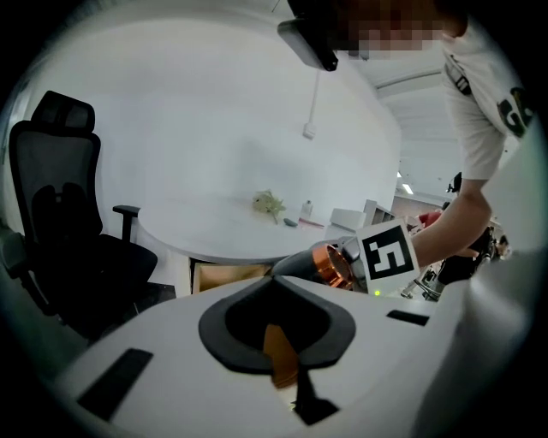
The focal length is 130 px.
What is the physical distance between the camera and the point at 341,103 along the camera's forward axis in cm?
84.7

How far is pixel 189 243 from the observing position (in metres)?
0.164

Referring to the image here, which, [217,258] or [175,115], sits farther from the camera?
[175,115]

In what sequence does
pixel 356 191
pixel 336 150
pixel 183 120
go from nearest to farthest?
pixel 183 120 < pixel 336 150 < pixel 356 191

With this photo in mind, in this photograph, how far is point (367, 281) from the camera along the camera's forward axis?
0.124 metres

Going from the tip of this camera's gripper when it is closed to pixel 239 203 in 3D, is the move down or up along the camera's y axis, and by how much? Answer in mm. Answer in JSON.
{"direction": "up", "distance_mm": 122}

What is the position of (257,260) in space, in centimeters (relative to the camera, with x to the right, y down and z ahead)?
(-2.2, 6.3, 17.8)

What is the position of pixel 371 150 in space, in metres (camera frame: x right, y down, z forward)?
(1.096, -0.734, 1.141)

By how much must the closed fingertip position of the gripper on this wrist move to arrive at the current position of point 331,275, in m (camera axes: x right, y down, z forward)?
(0.050, 0.004, 0.004)

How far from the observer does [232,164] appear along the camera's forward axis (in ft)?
2.269

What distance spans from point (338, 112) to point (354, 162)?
1.582 ft

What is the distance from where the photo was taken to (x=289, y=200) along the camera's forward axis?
0.885 m

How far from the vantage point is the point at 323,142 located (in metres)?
0.880

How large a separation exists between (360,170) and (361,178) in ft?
0.270

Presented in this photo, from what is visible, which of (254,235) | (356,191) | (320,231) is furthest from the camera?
(356,191)

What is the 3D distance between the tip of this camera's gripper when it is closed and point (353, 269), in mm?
106

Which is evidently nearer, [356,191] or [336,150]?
[336,150]

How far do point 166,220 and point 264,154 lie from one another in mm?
679

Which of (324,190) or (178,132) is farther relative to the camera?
(324,190)

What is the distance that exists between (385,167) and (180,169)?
86.86 inches

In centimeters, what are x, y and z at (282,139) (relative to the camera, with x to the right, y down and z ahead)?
(6.6, -49.9, 76.3)

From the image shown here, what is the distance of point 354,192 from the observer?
3.773 ft

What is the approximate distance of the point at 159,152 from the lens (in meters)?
0.521

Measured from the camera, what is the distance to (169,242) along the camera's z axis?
0.146 m

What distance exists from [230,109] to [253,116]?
0.456ft

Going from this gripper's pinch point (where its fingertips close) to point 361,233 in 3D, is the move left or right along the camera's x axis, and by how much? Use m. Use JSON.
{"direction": "right", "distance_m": 0.106}

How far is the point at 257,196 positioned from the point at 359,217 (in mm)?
517
